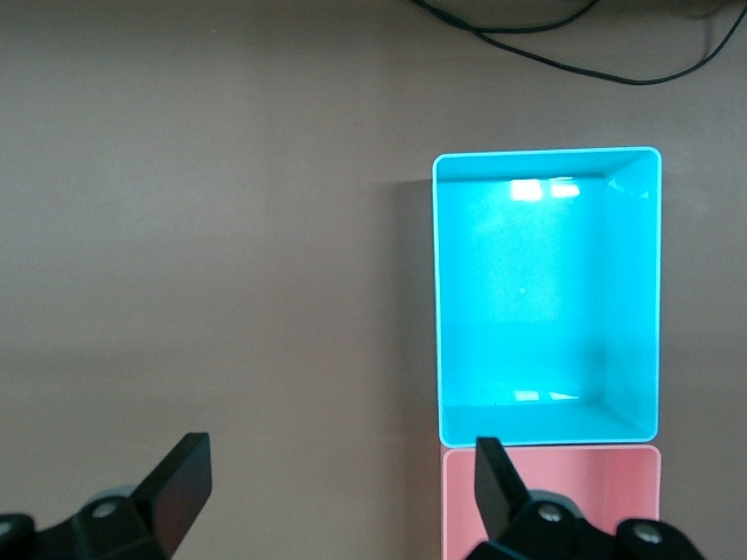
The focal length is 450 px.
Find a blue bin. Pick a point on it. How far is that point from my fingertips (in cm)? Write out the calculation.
Where the fingertips would meet: pixel (346, 446), depth ~ 16.4 cm
Blue bin: pixel (636, 292), depth ~ 51.4 cm
Forward = object depth - fingertip depth = 51.4 - 16.4 = 35.0 cm
Right of the fingertips ~ 30.9 cm
Down from the fingertips ~ -4.8 cm
Distance = sqrt(forward**2 + right**2 + down**2) = sqrt(35.0**2 + 30.9**2 + (-4.8)**2) = 46.9 cm
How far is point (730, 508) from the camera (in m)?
0.60
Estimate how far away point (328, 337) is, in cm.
59.3
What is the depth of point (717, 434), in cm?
59.1
